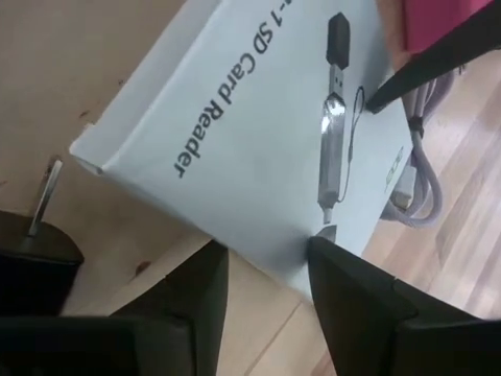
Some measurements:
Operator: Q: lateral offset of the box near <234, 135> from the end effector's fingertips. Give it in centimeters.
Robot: Close to 1.1 cm left.
